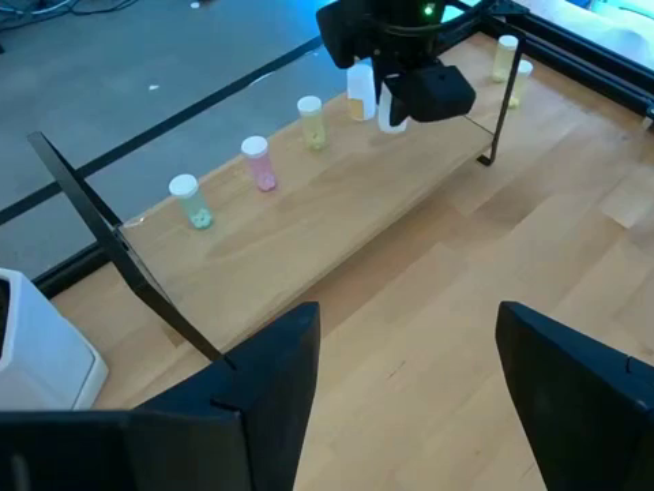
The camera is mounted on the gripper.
how far apart the spot at pixel [119, 94] and the yellow bottle located at [312, 123]
Round it. Answer in a sentence. Between the spot at pixel [119, 94] and the yellow bottle located at [312, 123], the distance is 196 cm.
Estimate depth: the spot at pixel [119, 94]. Round it. Answer in a sentence. Along the camera's viewing axis, the spot at pixel [119, 94] is 213 cm out.
Length of the straight line joining the spot at pixel [329, 169] and the spot at pixel [639, 160]? Round it. Answer in a sentence. The estimated distance from the spot at pixel [639, 160] to the spot at pixel [329, 169] is 41 cm.
Distance from the spot at pixel [331, 74] to the spot at pixel [360, 82]? Round it. Answer in a sentence. The actual distance between the spot at pixel [360, 82] and the spot at pixel [331, 74] is close to 168 cm.
Find the distance between the yellow bottle located at [312, 123] and the camera. Round it. Answer in a sentence. The yellow bottle located at [312, 123] lies at roughly 51 cm from the camera.
Is the spot at pixel [468, 150] or the spot at pixel [331, 74] the nearer one? Answer in a sentence. Comparing the spot at pixel [468, 150] and the spot at pixel [331, 74], the smaller distance from the camera belongs to the spot at pixel [468, 150].
